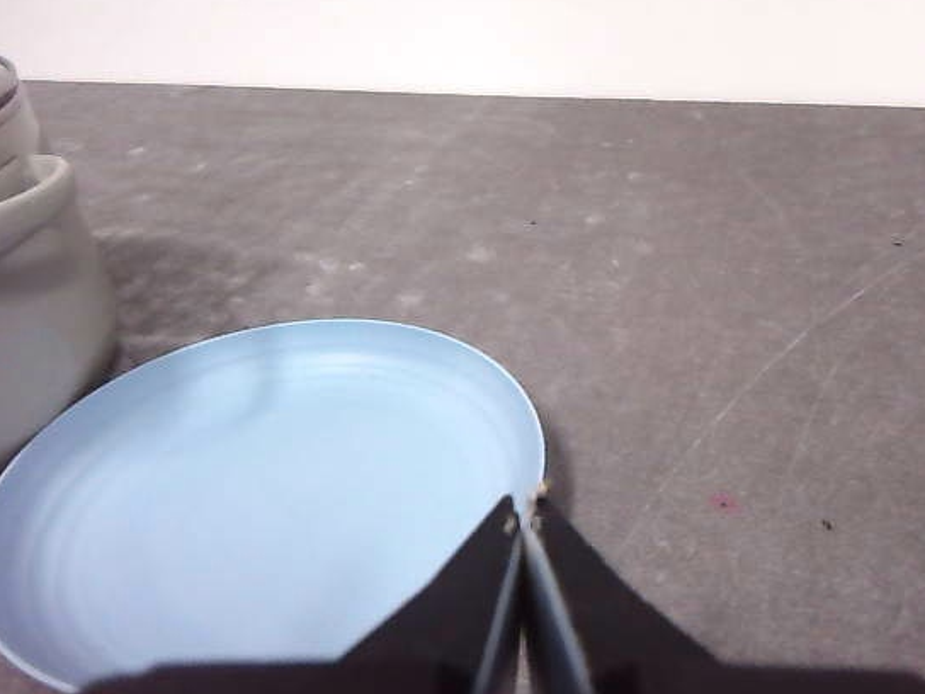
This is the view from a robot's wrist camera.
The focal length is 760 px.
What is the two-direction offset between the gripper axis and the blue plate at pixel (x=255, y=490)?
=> 10.7 centimeters left; 8.5 centimeters down
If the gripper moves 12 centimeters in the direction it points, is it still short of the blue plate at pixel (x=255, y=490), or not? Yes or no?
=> yes
